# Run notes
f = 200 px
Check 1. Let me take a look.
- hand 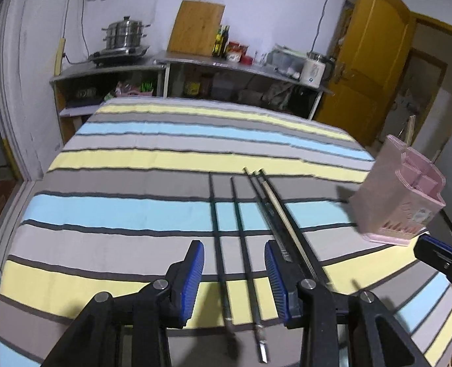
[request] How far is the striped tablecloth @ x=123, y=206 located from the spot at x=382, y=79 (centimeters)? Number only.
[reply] 203.4
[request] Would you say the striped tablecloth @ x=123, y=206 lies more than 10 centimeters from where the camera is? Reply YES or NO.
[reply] YES.
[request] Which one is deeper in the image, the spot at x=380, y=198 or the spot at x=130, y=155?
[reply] spot at x=130, y=155
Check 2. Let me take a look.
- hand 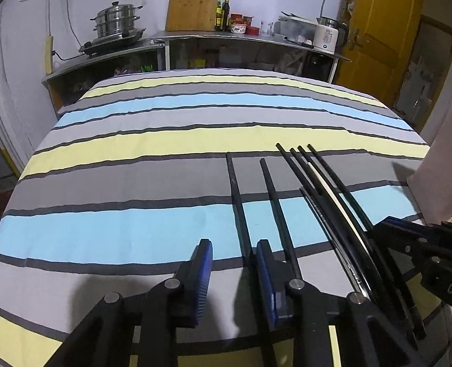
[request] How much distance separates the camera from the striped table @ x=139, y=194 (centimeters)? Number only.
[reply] 15.1
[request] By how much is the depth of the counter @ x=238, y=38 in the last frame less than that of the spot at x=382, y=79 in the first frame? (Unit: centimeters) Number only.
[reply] 36.7
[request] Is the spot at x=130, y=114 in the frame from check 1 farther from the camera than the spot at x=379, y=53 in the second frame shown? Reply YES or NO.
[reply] NO.
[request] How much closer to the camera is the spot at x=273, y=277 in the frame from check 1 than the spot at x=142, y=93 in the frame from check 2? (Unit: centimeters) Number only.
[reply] 19.6
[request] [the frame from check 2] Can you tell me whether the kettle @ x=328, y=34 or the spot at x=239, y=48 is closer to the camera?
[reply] kettle @ x=328, y=34
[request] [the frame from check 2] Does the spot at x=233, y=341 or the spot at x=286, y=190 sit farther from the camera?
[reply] spot at x=286, y=190
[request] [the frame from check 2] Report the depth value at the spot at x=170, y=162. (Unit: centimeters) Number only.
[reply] 17.7
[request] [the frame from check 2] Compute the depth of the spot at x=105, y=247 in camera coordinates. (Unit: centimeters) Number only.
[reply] 11.8
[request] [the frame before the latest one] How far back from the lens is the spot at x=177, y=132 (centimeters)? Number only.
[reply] 36.1
